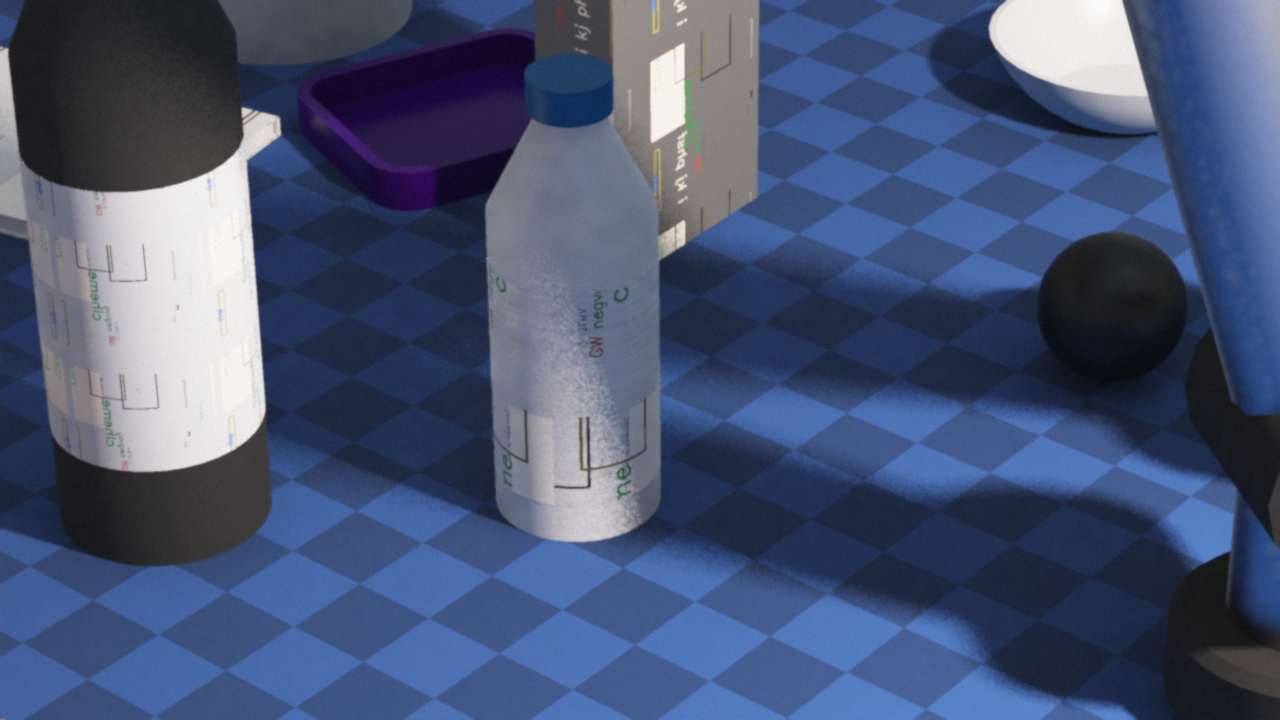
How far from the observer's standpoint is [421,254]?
143.4 centimetres

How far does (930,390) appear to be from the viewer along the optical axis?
1341 millimetres

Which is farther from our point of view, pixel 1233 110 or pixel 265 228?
pixel 265 228

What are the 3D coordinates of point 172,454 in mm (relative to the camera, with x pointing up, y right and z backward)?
(-33, -162, -1223)

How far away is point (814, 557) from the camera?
1.246 meters

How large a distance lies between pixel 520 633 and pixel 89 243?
0.197 meters

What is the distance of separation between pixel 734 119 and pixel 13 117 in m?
0.319

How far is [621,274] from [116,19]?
0.192 metres

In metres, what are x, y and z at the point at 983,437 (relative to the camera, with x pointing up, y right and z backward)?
(-0.029, 0.128, -1.312)

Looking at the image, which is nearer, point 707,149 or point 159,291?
point 159,291

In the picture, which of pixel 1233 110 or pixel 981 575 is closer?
pixel 1233 110

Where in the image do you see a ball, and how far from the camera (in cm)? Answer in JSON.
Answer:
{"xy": [1112, 306], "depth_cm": 130.9}

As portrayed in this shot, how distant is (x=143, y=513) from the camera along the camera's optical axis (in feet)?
4.049

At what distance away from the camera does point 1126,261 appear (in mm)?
1314

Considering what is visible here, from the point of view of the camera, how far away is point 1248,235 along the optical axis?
1047mm

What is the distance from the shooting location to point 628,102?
137.3cm

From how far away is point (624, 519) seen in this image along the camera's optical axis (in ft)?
4.126

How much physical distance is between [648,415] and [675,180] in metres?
0.194
